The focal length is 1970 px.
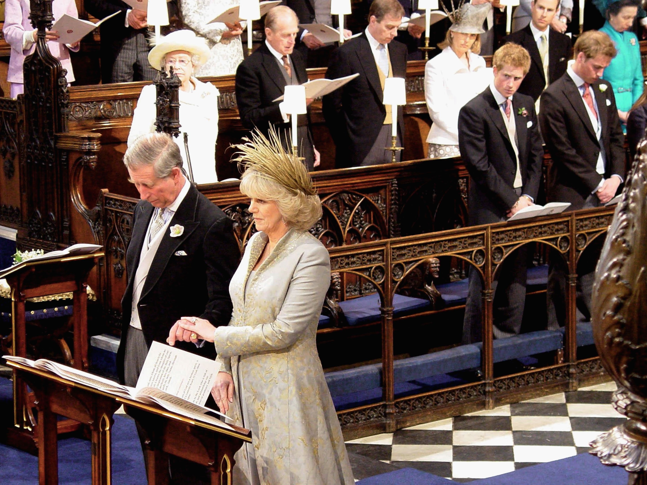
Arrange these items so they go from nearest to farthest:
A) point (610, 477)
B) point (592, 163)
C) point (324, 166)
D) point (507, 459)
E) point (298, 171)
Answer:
point (298, 171), point (610, 477), point (507, 459), point (592, 163), point (324, 166)

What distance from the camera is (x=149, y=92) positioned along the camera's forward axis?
35.2 feet

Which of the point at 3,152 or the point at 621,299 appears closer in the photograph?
the point at 621,299

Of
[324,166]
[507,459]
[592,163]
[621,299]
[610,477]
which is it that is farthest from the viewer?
[324,166]

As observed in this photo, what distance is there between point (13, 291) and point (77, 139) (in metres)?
3.01

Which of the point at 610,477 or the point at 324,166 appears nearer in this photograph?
the point at 610,477

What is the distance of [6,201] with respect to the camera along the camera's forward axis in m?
13.1

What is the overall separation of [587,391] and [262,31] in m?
7.51

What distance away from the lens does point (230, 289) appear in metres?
6.17

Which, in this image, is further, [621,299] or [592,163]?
[592,163]

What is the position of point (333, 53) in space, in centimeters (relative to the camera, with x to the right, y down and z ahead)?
(7, -129, 1347)

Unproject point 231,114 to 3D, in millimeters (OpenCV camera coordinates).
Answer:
(-647, -893, 13790)

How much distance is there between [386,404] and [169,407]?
5271 mm

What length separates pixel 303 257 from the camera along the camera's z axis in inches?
231

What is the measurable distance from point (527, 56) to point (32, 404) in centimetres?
377

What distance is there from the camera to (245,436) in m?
5.18

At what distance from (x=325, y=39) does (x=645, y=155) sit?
13.8 m

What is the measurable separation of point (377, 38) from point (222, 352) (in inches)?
301

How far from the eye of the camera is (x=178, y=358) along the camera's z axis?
596cm

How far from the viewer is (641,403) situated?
1897 mm

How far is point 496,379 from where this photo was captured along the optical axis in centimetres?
1120

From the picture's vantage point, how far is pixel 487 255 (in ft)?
36.3

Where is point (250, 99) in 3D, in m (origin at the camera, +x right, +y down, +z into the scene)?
(-0.45, -0.89, 12.23)
